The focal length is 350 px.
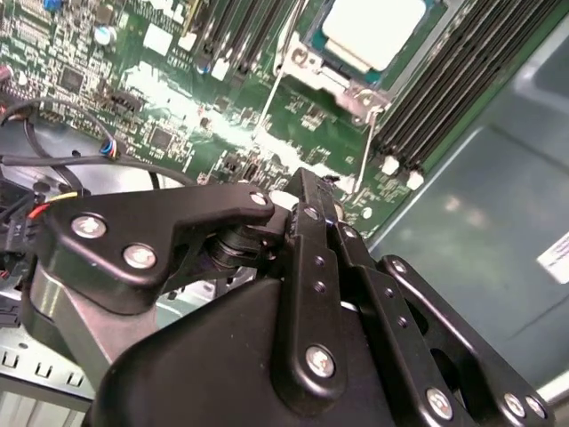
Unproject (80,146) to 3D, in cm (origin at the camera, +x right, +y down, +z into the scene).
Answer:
(-13.8, -4.4, 23.7)

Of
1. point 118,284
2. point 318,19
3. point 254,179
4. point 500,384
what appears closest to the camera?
point 118,284

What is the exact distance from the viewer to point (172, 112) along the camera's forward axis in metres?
0.214

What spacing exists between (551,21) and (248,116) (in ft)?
0.576

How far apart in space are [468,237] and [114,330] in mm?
176

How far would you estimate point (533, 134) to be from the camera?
0.176m

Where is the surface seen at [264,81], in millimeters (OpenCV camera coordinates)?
(-11, -76, 205)

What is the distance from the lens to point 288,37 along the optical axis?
18.8cm

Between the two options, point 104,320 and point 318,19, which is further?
point 318,19

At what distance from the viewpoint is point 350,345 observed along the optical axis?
80 mm

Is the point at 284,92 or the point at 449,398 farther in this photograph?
the point at 284,92

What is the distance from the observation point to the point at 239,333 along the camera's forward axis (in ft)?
0.223

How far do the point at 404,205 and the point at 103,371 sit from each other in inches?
8.70

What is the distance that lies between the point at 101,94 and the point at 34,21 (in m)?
0.046

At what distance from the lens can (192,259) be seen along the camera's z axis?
101 mm

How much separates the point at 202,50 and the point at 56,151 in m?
0.133

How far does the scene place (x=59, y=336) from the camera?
0.235 ft

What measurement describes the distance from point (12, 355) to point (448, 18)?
1.017 feet

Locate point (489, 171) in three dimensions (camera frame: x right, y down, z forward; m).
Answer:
(0.113, -0.022, 0.192)

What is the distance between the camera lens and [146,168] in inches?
8.87

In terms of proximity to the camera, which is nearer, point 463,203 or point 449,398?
point 449,398

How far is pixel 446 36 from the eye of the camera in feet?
0.633

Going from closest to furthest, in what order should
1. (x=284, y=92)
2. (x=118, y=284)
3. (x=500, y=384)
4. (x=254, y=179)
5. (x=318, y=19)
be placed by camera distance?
(x=118, y=284) < (x=500, y=384) < (x=318, y=19) < (x=284, y=92) < (x=254, y=179)
